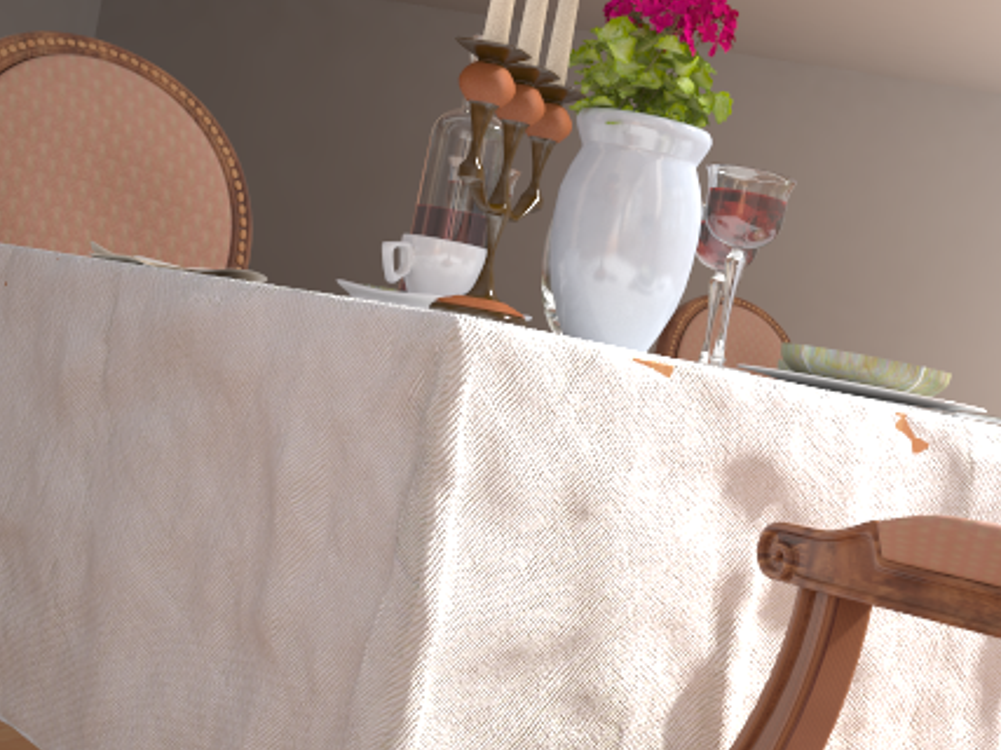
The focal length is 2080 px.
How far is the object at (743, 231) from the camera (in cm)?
140.6
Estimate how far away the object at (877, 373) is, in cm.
140.4
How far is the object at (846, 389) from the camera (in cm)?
140.4
